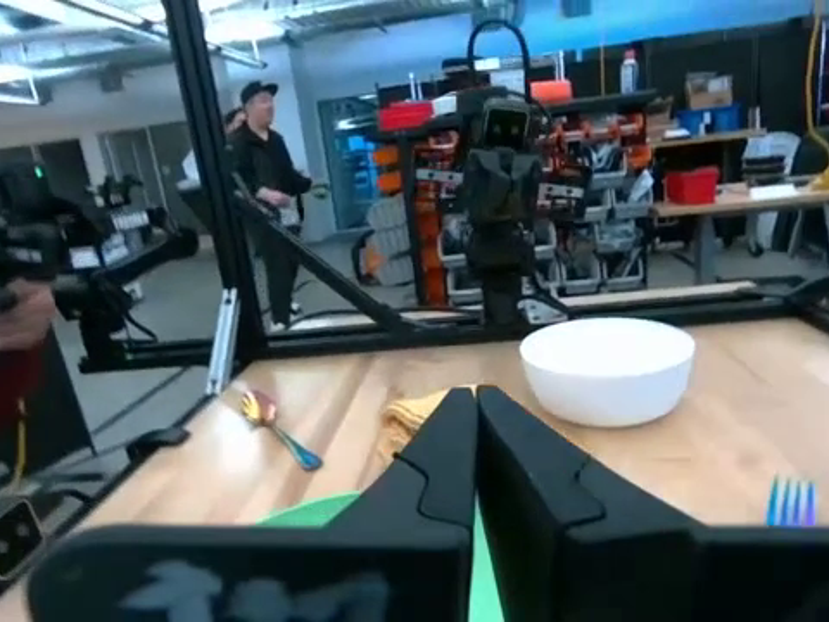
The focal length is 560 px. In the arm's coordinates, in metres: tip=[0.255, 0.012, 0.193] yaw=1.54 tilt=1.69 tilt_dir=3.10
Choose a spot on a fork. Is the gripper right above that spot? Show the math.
Fork: at (791, 491)
Going straight down, the gripper lands: below the picture
Gap right in the picture ≈ 0.213 m
Gap up in the picture ≈ 0.223 m
Picture right, in the arm's axes = (cos(yaw), sin(yaw)) = (cos(1.54), sin(1.54)) = (0.031, 1.000)
Picture up, in the arm's axes = (-sin(yaw), cos(yaw)) = (-1.000, 0.031)
Move = gap right × picture right + gap up × picture up = 0.213 × (0.031, 1.000) + 0.223 × (-1.000, 0.031) = (-0.216, 0.220) m
New position = tip + move = (0.255, 0.012) + (-0.216, 0.220) = (0.039, 0.232) m
Distance to move = √((-0.216)² + 0.220²) = 0.308 m
Lined up (within 0.02 m)? 0.308 ≥ 0.02, so no
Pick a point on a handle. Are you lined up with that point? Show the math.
Handle: at (304, 456)
Going straight down, the gripper lands: below the picture
Gap right in the picture ≈ -0.140 m
Gap up in the picture ≈ 0.359 m
Picture right, in the arm's axes = (cos(yaw), sin(yaw)) = (cos(1.54), sin(1.54)) = (0.031, 1.000)
Picture up, in the arm's axes = (-sin(yaw), cos(yaw)) = (-1.000, 0.031)
Move = gap right × picture right + gap up × picture up = -0.140 × (0.031, 1.000) + 0.359 × (-1.000, 0.031) = (-0.363, -0.129) m
New position = tip + move = (0.255, 0.012) + (-0.363, -0.129) = (-0.108, -0.117) m
Distance to move = √((-0.363)² + (-0.129)²) = 0.385 m
Lined up (within 0.02 m)? 0.385 ≥ 0.02, so no
